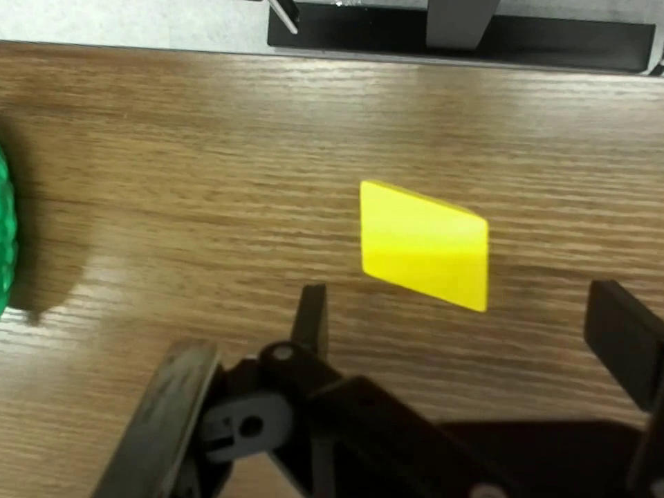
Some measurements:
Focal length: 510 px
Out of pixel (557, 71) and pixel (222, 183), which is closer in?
pixel (557, 71)
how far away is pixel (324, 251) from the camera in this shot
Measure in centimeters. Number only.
20.7
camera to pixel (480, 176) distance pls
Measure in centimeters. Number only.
19.1
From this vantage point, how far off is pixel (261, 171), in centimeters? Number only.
20.6
